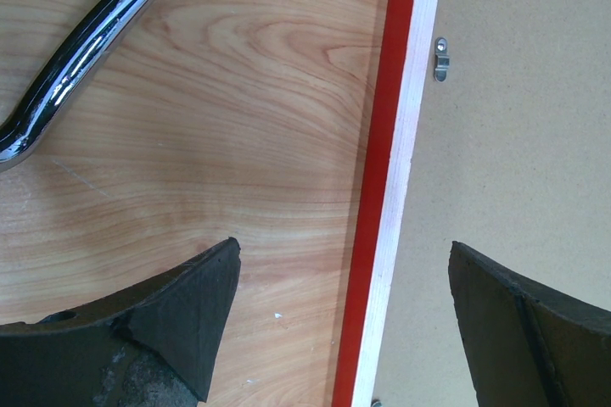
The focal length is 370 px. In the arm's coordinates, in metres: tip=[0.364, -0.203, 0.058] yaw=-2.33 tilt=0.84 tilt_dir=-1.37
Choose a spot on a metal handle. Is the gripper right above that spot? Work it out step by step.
Metal handle: at (8, 146)
Going straight down, the gripper lands at: (291, 220)
Offset right in the image ~ -0.104 m
Offset up in the image ~ 0.042 m
Image right, in the arm's axes = (cos(yaw), sin(yaw)) = (cos(-2.33), sin(-2.33)) = (-0.688, -0.725)
Image up, in the arm's axes = (-sin(yaw), cos(yaw)) = (0.725, -0.688)
Move = offset right * image right + offset up * image up = -0.104 * (-0.688, -0.725) + 0.042 * (0.725, -0.688) = (0.102, 0.047) m
New position = tip + move = (0.364, -0.203) + (0.102, 0.047) = (0.466, -0.156) m
Length of the move = sqrt(0.102**2 + 0.047**2) = 0.112 m
Lined up (within 0.02 m)? 0.112 >= 0.02, so no
